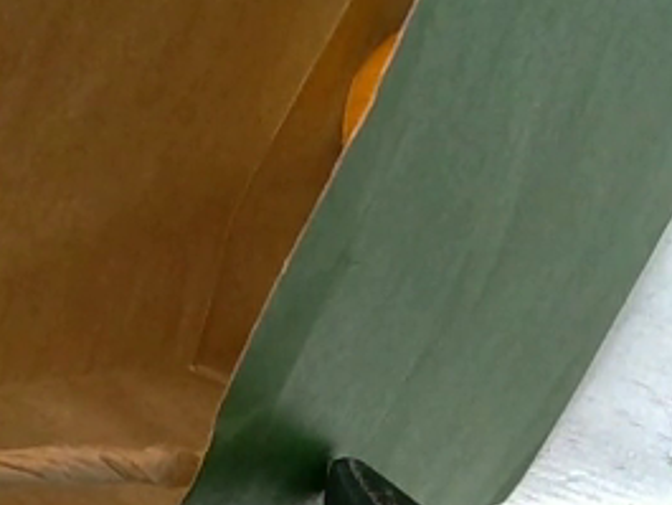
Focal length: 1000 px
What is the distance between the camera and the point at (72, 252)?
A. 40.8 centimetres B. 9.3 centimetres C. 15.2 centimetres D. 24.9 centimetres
D.

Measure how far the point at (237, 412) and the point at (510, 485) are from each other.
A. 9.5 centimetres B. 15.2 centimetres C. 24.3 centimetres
C.

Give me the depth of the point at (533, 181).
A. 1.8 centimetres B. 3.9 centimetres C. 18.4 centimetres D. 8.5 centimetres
C.

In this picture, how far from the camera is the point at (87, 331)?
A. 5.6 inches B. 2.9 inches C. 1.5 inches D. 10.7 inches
D.

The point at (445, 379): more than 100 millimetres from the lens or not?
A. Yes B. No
A.

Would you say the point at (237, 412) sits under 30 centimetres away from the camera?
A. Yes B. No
A.

